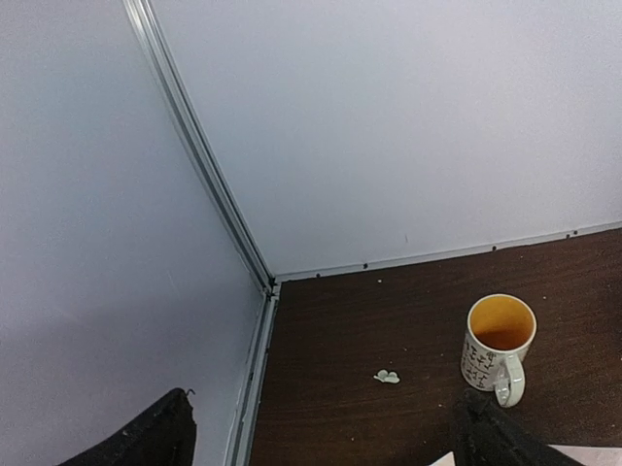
What's the z-distance of the surface at x=447, y=115 from the camera? No need to be exact.
I'd estimate 18 inches.
Out of the surface at x=98, y=414 and the surface at x=170, y=154, which is closer in?
The surface at x=98, y=414, it seems.
what is distance of the surface at x=54, y=252 to the camera
No need to be exact.
Roughly 10 inches.
What is the depth value of the surface at x=568, y=392? No need to be exact.
13 inches, roughly.
In the actual world, the surface at x=447, y=115 is how far from the surface at x=568, y=392? No need to be exact.
18 inches
camera to the surface at x=590, y=351 distance pls
No need to be exact.
Looks like 14 inches.
Say the depth of the surface at x=447, y=117. No need to be exact.
Estimated at 18 inches.
